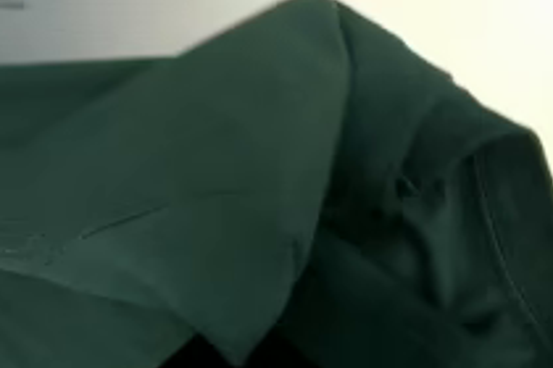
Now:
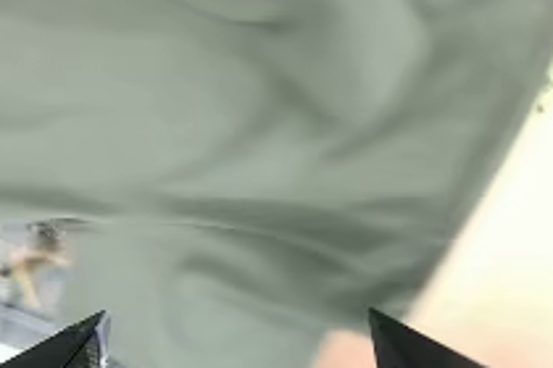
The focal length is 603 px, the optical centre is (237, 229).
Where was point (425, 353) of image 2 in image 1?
on the gripper
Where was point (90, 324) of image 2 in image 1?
on the gripper
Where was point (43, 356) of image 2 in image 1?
on the gripper
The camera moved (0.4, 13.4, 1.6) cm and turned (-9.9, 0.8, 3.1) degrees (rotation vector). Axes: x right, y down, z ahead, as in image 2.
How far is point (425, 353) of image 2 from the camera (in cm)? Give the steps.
Match in image 1: it moves with the camera, so can't triangulate
Estimated depth ≈ 15.9 cm
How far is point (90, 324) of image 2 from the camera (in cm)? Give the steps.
Match in image 1: it moves with the camera, so can't triangulate
Estimated depth ≈ 18.3 cm
